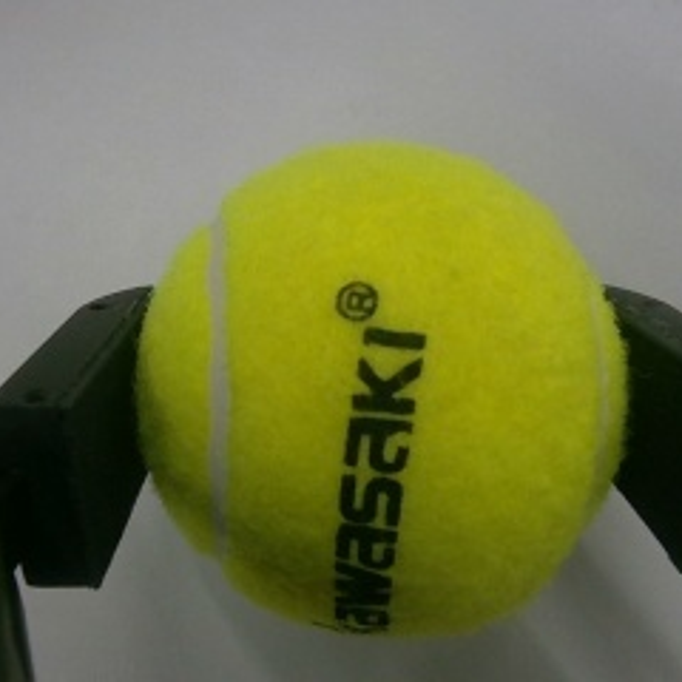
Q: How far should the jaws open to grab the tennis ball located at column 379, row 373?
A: Somewhere near 6 centimetres.
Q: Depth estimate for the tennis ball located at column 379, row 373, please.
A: Depth: 7 centimetres.
